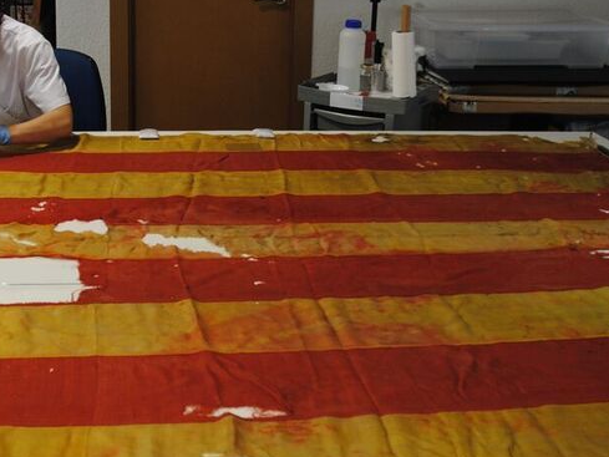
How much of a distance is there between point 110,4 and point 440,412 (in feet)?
9.84

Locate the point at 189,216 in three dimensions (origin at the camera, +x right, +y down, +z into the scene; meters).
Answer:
(-0.25, -0.03, 2.17)

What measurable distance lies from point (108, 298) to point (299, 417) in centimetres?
50

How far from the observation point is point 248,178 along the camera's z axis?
244 centimetres

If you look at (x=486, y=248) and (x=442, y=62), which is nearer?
(x=486, y=248)

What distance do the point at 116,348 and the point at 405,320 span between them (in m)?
0.51

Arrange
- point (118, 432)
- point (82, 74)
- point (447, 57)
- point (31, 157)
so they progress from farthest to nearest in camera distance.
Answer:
point (447, 57) → point (82, 74) → point (31, 157) → point (118, 432)

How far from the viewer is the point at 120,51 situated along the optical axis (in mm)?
4097

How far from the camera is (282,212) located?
2224 mm

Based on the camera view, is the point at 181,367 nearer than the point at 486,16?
Yes

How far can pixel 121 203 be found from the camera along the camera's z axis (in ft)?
7.31

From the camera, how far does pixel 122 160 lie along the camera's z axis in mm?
2558

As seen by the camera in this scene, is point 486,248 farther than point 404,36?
No

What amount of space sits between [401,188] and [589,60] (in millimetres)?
1778

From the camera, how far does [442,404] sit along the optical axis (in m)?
1.48

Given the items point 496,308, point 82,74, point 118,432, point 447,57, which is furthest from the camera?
point 447,57

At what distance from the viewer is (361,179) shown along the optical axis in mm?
2453

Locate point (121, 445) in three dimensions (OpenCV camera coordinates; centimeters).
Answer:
(-25, 30, 134)

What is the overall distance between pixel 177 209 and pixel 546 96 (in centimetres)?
194

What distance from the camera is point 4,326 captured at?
163 cm

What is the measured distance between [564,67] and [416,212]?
6.13ft

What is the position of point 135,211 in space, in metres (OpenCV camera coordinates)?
(-0.38, -0.04, 2.18)

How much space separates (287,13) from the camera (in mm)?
4222
